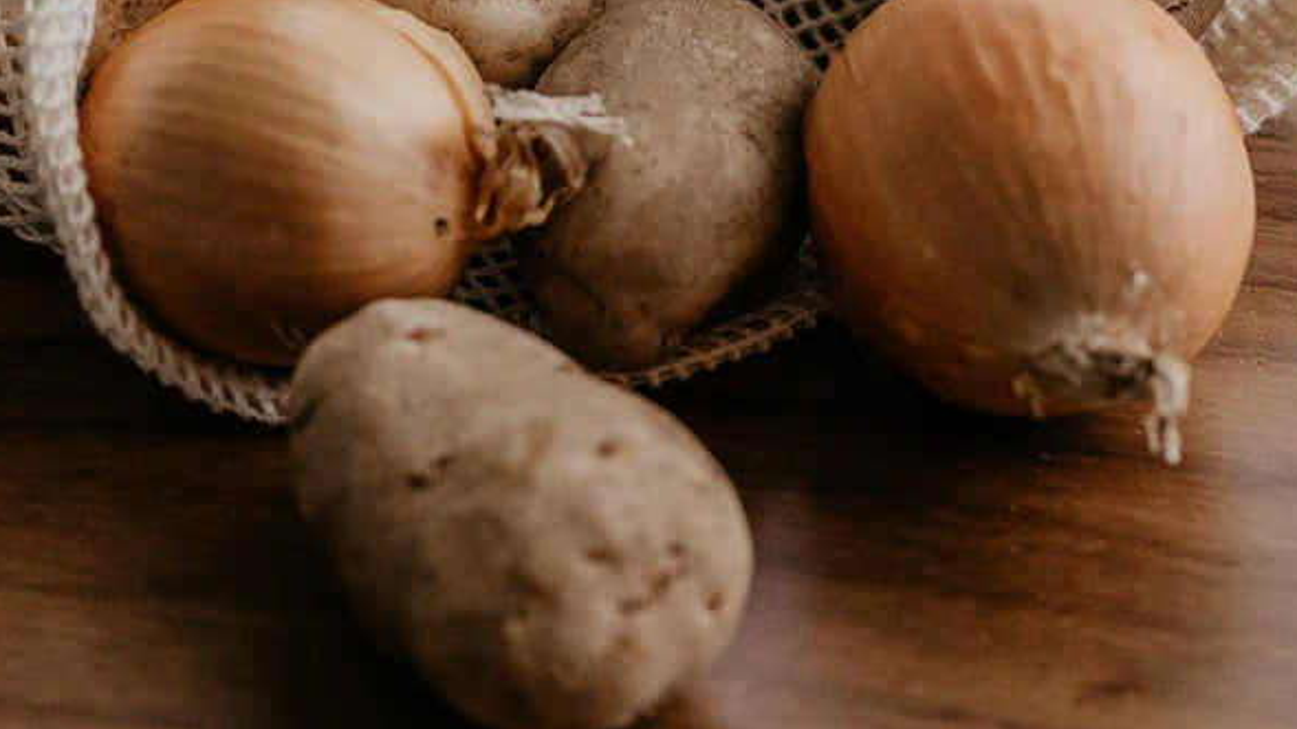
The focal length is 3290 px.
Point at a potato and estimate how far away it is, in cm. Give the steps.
Position in the image: (516, 518)
Opposite edges: (309, 351), (701, 668)
Size in the image = sqrt((701 - 309)^2 + (668 - 351)^2) = 504 px
True size ≈ 8.2 cm
Depth = focal length * true size / size in the image = 3290 * 8.2 / 504 = 53.5 cm
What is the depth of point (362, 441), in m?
0.547
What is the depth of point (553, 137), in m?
0.588
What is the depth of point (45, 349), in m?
0.614
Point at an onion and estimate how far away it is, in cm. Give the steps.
Position in the image: (304, 159)
Opposite edges: (89, 172), (600, 146)
Size in the image = sqrt((600 - 89)^2 + (172 - 146)^2) = 512 px
True size ≈ 9.1 cm
Depth = focal length * true size / size in the image = 3290 * 9.1 / 512 = 58.5 cm
